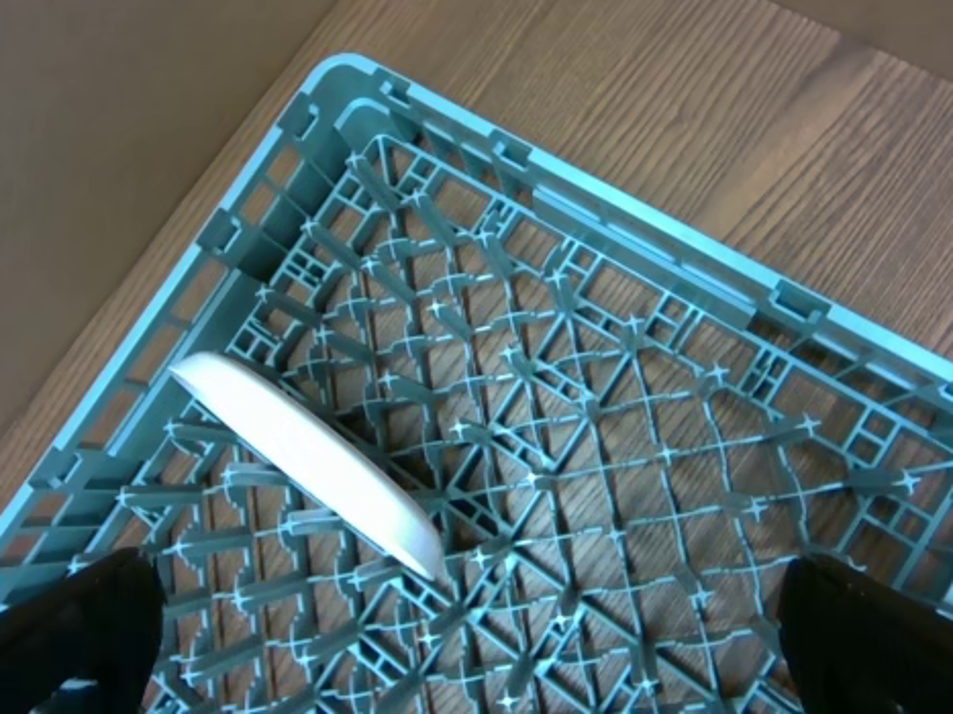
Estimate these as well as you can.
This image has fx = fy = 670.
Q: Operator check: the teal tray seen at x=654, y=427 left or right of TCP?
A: right
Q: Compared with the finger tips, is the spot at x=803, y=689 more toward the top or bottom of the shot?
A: bottom
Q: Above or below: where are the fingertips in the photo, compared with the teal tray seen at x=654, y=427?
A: below
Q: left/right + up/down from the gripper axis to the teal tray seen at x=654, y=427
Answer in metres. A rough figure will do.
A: 0.12 right, 0.16 down
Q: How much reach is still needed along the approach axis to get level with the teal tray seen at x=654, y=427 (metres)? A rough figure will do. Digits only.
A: 0.30
